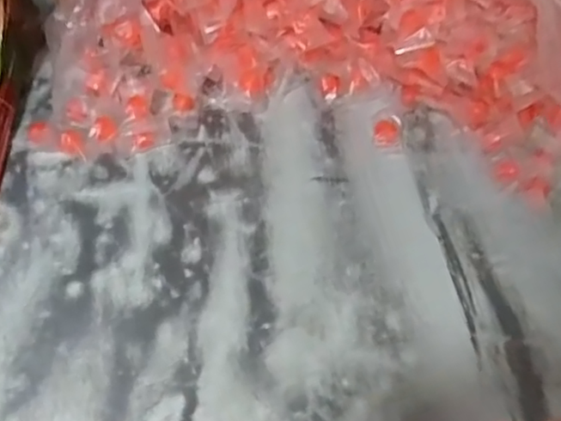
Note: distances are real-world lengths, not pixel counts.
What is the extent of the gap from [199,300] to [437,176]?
247mm

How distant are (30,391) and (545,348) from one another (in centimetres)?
39.7

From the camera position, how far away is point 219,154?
540 mm

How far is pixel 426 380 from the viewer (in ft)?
1.503

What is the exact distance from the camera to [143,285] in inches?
18.20

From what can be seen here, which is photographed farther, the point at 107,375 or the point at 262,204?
the point at 262,204

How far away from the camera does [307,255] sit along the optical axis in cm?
50.1

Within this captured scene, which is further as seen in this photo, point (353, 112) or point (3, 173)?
point (353, 112)

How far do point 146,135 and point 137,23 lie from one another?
101mm

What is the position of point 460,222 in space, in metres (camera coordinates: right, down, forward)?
(0.156, 0.012, 0.538)

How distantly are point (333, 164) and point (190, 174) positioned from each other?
0.131 meters

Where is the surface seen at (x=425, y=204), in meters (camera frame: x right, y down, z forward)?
(0.127, -0.005, 0.543)

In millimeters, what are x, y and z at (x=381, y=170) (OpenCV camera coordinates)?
(90, -35, 555)

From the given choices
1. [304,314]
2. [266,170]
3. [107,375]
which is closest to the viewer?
[107,375]

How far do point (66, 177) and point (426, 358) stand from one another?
0.332 m

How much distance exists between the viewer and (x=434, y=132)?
1.924 ft

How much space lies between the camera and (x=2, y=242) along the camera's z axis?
467 millimetres

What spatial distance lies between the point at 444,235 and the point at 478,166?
8.4 cm

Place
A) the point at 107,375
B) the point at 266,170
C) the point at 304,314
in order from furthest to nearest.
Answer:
the point at 266,170 > the point at 304,314 > the point at 107,375

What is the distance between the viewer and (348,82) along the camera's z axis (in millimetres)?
591

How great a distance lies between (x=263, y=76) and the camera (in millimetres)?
565

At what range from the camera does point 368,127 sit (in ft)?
1.903
